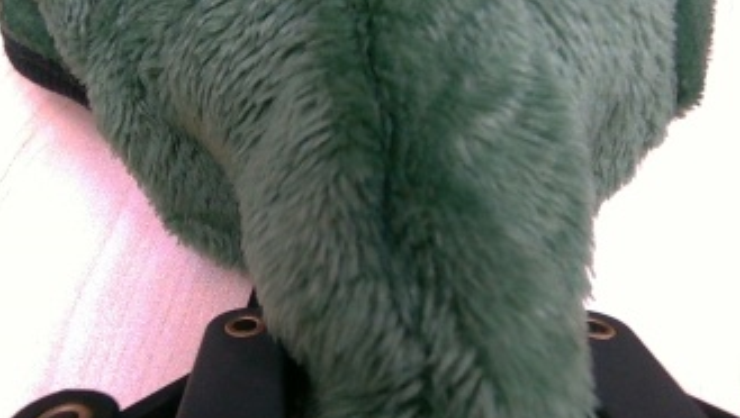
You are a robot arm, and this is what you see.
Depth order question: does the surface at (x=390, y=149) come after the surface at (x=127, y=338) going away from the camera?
no
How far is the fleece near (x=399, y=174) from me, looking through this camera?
6.6 cm
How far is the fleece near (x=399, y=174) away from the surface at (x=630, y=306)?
9.1 cm
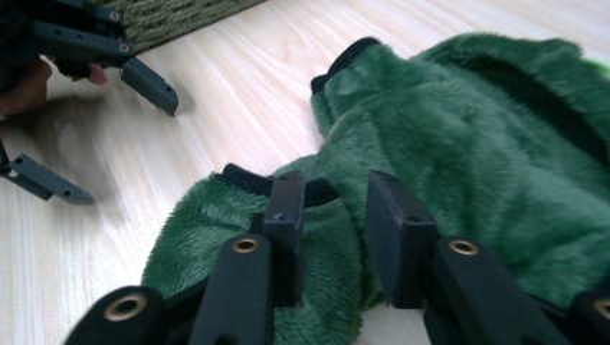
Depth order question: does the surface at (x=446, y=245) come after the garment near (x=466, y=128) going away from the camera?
no
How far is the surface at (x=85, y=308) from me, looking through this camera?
16.1 cm
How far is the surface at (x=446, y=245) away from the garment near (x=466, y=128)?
8.8 cm
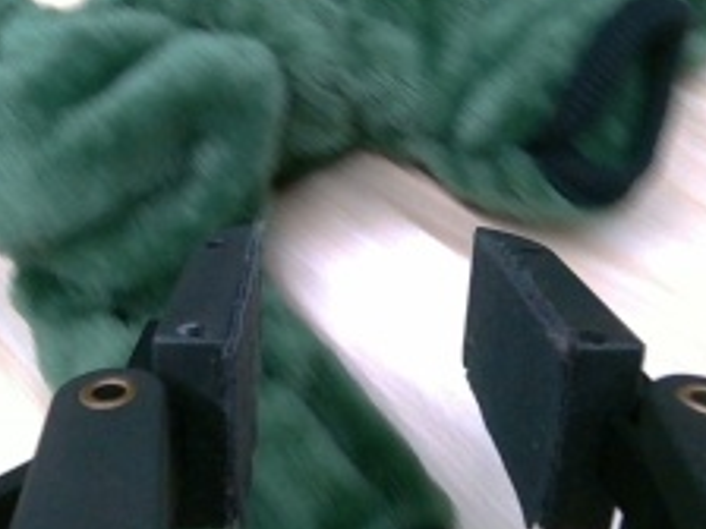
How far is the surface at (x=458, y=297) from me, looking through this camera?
17.1 cm
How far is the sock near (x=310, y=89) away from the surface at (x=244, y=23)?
2.3 cm
